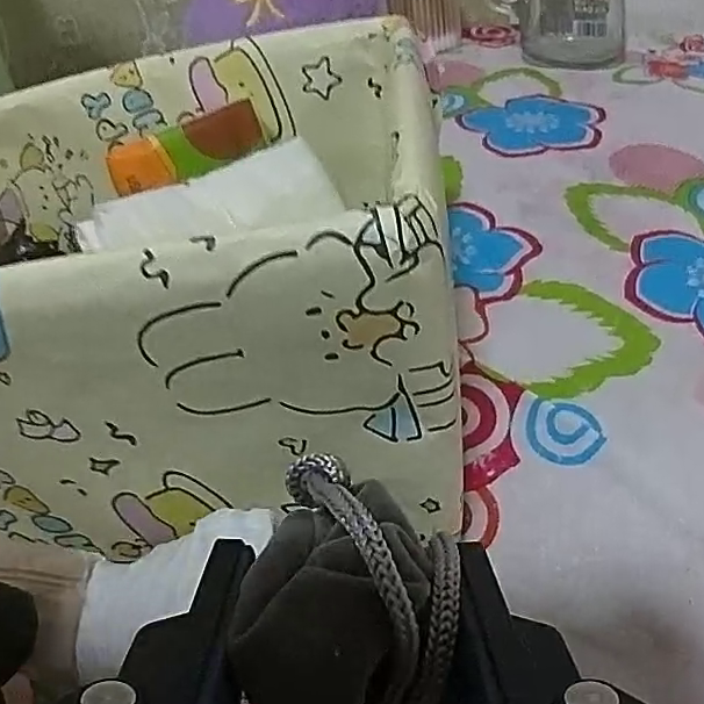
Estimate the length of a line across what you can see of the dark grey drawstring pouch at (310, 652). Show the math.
Actual size ≈ 3.1 cm
Edges: (230, 659), (454, 642)
Size in the image = sqrt((454 - 230)^2 + (659 - 642)^2) = 225 px
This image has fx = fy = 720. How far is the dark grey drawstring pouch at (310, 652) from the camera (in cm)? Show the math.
Depth = focal length * actual size / size in the image = 720 * 3.1 / 225 = 9.9 cm
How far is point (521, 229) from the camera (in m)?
0.294
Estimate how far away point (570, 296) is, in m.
0.255
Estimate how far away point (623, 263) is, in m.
0.266
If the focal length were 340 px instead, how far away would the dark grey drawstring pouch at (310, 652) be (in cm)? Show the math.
Depth = focal length * actual size / size in the image = 340 * 3.1 / 225 = 4.7 cm
